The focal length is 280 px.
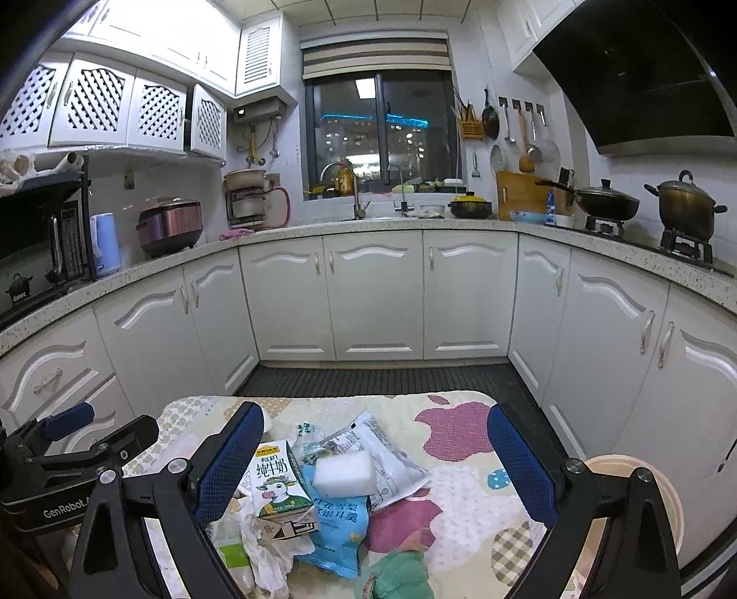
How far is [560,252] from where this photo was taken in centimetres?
82.4

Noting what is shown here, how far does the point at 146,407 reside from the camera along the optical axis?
2.221 feet

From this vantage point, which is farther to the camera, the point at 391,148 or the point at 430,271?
the point at 391,148

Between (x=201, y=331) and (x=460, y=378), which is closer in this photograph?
(x=201, y=331)

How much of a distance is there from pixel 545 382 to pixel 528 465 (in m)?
1.136

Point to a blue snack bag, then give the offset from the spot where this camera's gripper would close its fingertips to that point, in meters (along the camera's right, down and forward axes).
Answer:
[334,530], offset (-0.033, 0.144, 0.075)

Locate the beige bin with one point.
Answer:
[667, 496]

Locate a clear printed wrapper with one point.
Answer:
(383, 452)

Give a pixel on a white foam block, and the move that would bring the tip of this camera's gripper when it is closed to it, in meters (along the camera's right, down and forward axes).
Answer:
[343, 472], offset (-0.027, 0.105, 0.121)

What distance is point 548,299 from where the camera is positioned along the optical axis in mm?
943

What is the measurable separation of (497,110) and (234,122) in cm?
168.6

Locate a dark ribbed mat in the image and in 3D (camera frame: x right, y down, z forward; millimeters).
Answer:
(383,380), at (60, 270, 1409)

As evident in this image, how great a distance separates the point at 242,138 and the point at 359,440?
2.091 metres

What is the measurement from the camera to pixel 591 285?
25.80 inches

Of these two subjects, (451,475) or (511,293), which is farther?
(511,293)

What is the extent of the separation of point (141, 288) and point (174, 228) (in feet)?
1.276

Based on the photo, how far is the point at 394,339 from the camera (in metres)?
1.445

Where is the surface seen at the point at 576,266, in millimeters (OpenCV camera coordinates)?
(664, -197, 731)

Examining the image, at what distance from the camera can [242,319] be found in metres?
1.380

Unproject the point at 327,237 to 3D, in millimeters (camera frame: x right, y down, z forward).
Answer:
(-202, -412, 1265)

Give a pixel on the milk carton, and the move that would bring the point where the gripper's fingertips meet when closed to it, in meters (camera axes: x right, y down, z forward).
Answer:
(277, 484), offset (-0.081, 0.097, 0.077)

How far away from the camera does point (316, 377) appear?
1462mm

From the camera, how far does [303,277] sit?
4.423ft
